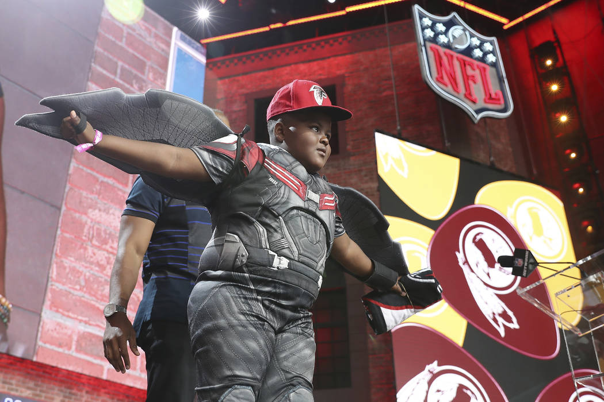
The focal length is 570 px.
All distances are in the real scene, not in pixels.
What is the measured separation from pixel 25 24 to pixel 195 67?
1.56m

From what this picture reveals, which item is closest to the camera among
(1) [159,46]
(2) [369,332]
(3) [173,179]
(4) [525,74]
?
(3) [173,179]

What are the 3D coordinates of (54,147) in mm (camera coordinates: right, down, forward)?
(-1998, -429, 4609)

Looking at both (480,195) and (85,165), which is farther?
(480,195)

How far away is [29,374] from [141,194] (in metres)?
3.24

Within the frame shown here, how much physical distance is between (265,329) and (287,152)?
1.86 ft

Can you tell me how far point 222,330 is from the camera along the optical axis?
1396mm

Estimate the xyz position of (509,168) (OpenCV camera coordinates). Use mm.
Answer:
(3297, -517, 9086)

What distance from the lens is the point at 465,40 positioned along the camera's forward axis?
26.9ft

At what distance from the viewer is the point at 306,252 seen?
155 centimetres

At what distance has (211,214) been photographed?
161cm

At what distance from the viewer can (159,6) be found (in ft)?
21.7

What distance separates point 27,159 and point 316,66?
6.21m

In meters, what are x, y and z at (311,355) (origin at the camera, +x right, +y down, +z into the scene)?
(0.03, 0.41, 1.54)

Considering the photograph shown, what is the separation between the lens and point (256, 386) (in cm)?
137

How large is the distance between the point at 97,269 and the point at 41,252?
44 centimetres

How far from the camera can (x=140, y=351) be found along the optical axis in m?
4.68

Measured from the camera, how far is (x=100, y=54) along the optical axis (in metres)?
5.02

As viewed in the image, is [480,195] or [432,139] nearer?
[480,195]

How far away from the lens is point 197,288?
1.49 m

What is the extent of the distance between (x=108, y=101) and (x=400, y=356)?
399 cm

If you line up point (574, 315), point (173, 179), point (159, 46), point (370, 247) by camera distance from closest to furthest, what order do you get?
point (173, 179) → point (370, 247) → point (574, 315) → point (159, 46)
